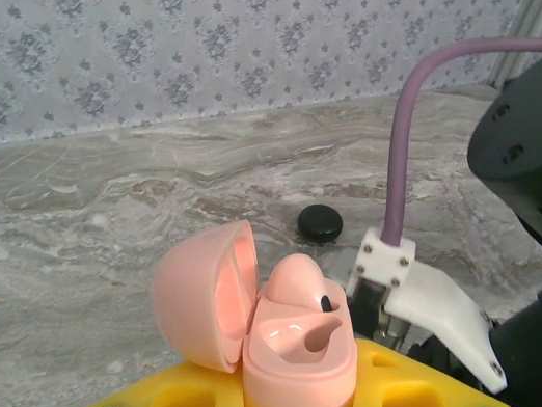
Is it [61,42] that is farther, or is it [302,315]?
[61,42]

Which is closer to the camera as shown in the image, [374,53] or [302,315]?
[302,315]

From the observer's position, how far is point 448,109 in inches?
27.56

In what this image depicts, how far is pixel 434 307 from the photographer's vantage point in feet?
0.51

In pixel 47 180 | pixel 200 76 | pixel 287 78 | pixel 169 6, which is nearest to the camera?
pixel 47 180

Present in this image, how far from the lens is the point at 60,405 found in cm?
29.5

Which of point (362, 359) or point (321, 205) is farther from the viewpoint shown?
point (321, 205)

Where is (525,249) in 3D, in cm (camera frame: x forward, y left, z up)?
(44.9, -29.2, -5.3)

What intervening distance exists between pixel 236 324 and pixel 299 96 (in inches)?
25.39

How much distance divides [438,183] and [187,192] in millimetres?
325

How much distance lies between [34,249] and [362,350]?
0.41m

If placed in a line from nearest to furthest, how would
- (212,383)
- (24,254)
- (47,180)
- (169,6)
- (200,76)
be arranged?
(212,383), (24,254), (47,180), (169,6), (200,76)

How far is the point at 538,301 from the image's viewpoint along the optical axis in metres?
0.16

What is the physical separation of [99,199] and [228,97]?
268 mm

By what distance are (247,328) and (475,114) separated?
0.74 meters

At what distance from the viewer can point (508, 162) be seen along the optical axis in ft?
0.38

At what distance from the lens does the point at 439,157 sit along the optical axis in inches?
22.94

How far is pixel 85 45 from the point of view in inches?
20.37

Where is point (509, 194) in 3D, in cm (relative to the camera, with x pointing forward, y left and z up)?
(11.5, -7.0, 0.3)

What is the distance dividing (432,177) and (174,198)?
33.7 centimetres

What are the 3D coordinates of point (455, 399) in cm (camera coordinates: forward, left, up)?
(6.1, -2.9, -3.1)

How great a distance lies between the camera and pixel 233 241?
0.09m

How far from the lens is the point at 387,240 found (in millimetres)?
151
